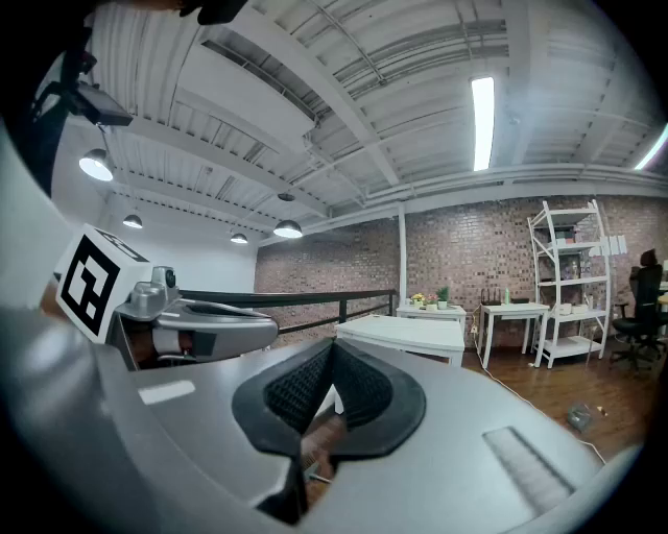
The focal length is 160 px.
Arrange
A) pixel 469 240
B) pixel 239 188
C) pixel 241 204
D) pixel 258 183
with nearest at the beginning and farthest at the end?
pixel 469 240 < pixel 258 183 < pixel 239 188 < pixel 241 204

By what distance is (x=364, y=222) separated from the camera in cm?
312.5

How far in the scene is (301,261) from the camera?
4.20 m

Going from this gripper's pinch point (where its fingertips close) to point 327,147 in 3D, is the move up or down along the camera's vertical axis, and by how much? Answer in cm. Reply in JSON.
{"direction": "up", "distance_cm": 166.6}

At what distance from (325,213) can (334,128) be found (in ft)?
6.74

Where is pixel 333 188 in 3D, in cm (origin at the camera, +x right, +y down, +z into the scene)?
(-4.6, -147.8, 292.3)

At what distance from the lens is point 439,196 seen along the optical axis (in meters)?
2.25

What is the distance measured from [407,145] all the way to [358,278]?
237.4 centimetres

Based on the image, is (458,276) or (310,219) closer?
(458,276)

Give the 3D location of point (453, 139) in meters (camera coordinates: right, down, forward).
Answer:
(1.519, -1.607, 1.434)

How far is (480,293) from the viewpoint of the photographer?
1.76 meters

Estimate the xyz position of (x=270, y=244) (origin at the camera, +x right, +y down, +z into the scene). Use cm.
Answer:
(-232.1, -67.7, 538.5)

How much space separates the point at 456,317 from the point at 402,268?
1181mm

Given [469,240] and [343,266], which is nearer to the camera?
[469,240]

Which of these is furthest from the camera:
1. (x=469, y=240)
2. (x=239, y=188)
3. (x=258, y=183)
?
(x=239, y=188)

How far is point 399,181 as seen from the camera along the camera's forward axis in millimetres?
2263

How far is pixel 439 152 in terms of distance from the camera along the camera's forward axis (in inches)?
67.91

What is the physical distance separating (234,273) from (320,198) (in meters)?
4.18

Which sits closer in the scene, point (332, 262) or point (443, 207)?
point (443, 207)

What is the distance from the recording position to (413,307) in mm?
1864

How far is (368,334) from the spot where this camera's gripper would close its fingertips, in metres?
0.87

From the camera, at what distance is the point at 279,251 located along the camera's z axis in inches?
195.22

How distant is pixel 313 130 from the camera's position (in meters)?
1.62

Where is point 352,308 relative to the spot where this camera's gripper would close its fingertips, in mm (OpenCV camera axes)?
(334, 838, 2955)

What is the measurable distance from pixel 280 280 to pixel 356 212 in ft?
10.18

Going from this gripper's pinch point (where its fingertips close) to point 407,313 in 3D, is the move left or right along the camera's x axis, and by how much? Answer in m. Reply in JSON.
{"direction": "right", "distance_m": 0.836}

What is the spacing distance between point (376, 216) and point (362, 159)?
114.3 cm
